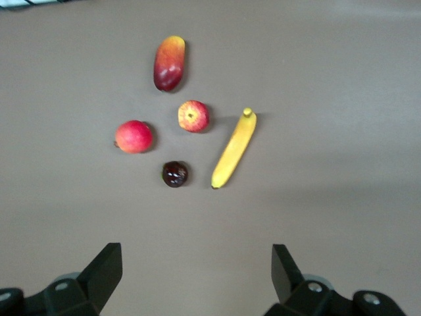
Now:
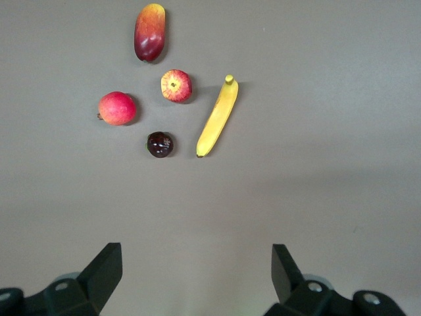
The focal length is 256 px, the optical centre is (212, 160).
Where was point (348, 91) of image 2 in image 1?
[372, 125]
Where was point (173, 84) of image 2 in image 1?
[190, 115]
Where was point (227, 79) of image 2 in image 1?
[245, 112]
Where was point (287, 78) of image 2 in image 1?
[307, 109]
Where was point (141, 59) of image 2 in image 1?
[160, 89]
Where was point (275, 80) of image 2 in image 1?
[295, 112]
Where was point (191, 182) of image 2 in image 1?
[205, 213]
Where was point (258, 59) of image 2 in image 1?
[277, 91]
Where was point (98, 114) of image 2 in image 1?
[114, 142]
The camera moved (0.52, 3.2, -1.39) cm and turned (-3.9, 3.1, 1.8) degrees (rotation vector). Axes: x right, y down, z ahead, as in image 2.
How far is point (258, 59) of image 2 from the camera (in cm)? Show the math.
Match in image 1: (277, 91)
Lens distortion: small
Without the rotation = (277, 91) rotated by (3.9, -3.1, -1.8) degrees = (261, 71)
Disparity in y = 71 - 59 = 12 px
Pixels from centre = 71 - 160 = -89 px
Depth = (focal length * move down - pixels from centre * move ahead) / disparity = (256 * 3.2 - (-89) * (-1.39)) / 12 = (819.2 - 123.71) / 12 = 695.49 / 12 = 58.0 cm
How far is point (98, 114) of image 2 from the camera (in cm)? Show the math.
Match in image 1: (114, 142)
Lens distortion: small
Without the rotation = (114, 142) rotated by (3.9, -3.1, -1.8) degrees = (96, 127)
Disparity in y = 127 - 114 = 13 px
Pixels from centre = 127 - 160 = -33 px
Depth = (focal length * move down - pixels from centre * move ahead) / disparity = (256 * 3.2 - (-33) * (-1.39)) / 13 = (819.2 - 45.87) / 13 = 773.33 / 13 = 59.5 cm
